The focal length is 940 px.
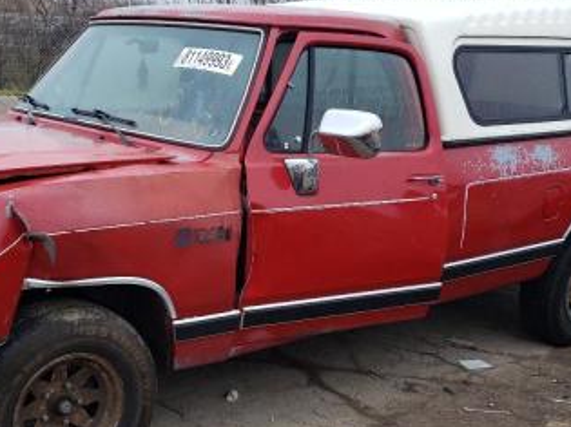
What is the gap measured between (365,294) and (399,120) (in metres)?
0.92

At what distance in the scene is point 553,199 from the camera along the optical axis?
5.71 metres

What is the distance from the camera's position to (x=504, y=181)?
17.6 ft

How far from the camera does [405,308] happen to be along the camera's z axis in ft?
16.2

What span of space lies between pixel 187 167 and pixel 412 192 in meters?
1.34

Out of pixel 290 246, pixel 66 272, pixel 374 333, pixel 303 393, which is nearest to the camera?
pixel 66 272

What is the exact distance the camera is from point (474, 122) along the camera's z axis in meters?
5.25

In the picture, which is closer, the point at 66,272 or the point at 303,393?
the point at 66,272

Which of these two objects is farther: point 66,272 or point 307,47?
point 307,47

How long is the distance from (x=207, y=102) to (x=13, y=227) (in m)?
1.37

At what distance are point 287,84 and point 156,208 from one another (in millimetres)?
989

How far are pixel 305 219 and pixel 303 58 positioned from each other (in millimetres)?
772

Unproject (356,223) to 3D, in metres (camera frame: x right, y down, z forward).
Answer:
(0.33, 0.05, 4.49)

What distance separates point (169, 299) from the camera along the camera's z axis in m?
3.84

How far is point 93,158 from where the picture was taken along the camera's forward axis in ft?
12.4

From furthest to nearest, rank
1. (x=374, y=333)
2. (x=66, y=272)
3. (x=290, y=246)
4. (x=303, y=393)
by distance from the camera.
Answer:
(x=374, y=333)
(x=303, y=393)
(x=290, y=246)
(x=66, y=272)

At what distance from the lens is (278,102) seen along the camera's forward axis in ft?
14.0

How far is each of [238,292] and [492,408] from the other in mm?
1783

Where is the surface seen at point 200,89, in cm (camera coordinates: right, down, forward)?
(-39, -57, 437)

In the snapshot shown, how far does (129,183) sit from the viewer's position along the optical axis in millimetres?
3627

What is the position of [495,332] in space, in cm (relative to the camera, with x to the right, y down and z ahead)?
(141, 80, 644)

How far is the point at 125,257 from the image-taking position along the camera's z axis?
11.8ft
